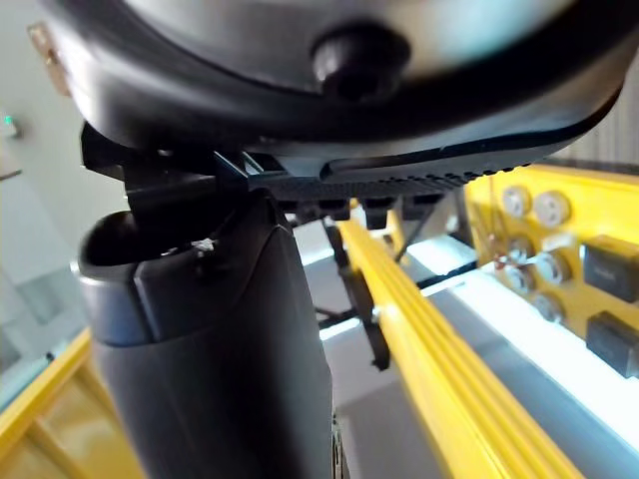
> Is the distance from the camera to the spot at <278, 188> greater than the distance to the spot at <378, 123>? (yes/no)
Yes.
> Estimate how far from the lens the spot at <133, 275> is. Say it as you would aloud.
Six centimetres.
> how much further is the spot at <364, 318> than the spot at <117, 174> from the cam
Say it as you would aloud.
Seventy-two centimetres.
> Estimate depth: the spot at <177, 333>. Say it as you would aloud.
Seven centimetres.
